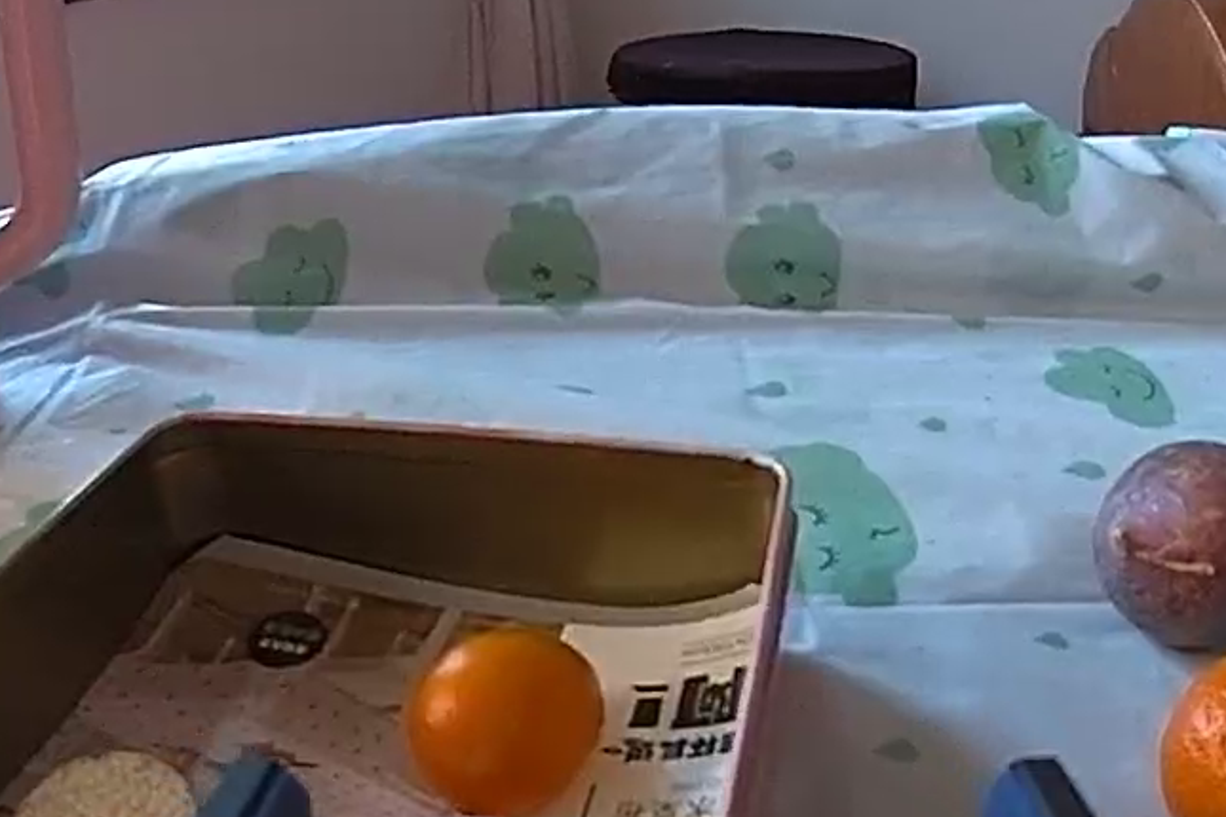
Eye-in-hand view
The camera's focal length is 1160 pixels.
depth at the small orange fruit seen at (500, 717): 20 centimeters
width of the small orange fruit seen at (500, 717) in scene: 4 centimeters
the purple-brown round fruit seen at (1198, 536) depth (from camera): 23 centimeters
